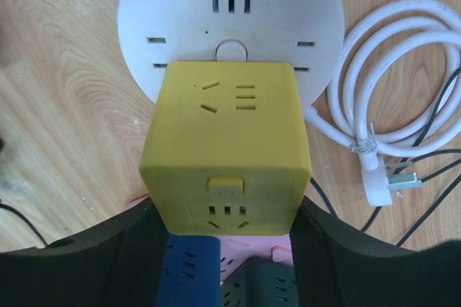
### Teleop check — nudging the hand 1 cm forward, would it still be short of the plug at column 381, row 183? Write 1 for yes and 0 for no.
1

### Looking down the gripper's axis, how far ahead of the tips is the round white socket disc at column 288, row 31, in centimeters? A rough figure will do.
3 cm

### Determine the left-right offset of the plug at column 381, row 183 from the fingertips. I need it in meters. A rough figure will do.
right: 0.10 m

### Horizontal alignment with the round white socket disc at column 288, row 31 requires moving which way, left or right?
right

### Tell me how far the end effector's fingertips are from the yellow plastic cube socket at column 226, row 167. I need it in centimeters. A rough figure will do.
6 cm

